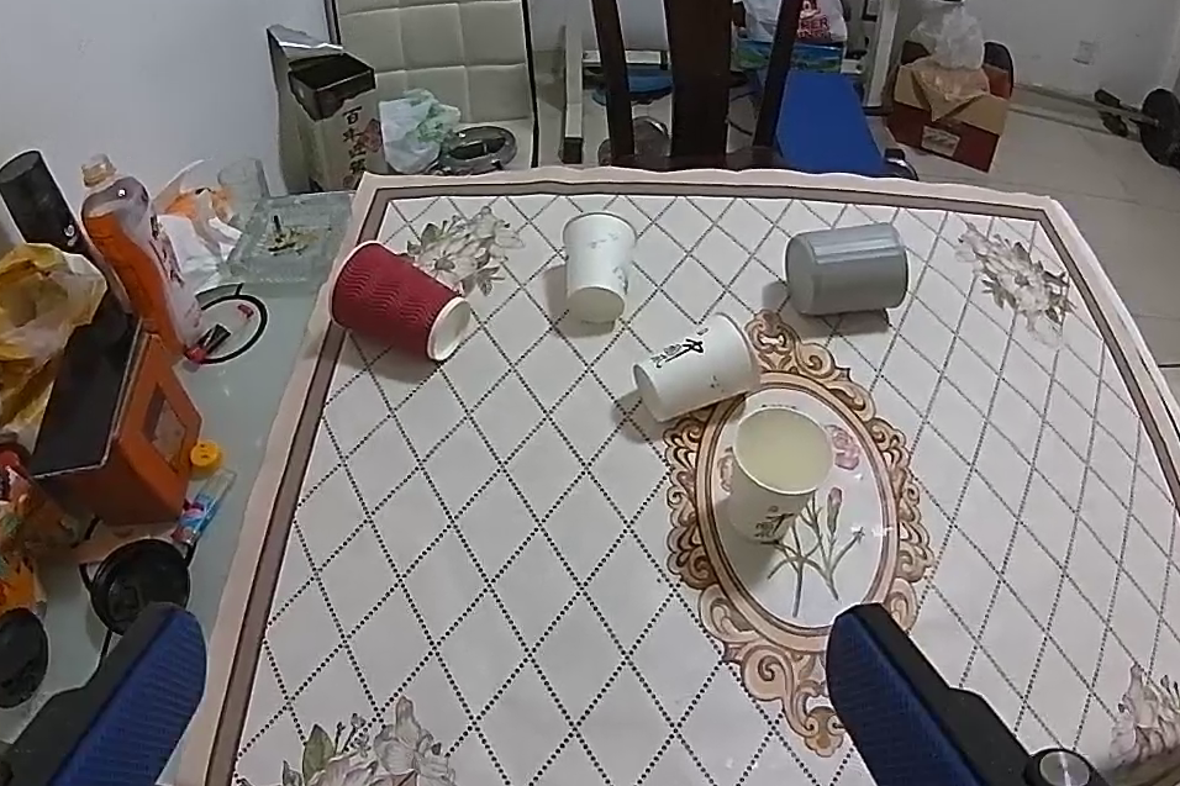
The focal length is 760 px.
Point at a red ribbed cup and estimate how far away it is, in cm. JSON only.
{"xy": [398, 300], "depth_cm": 65.7}
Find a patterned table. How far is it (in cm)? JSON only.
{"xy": [506, 538], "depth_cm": 57.0}
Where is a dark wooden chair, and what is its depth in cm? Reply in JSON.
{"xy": [698, 32], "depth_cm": 127.5}
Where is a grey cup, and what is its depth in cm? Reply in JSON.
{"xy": [848, 273], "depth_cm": 63.8}
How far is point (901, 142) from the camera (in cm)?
211.9
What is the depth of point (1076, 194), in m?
1.947
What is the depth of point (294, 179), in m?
1.313
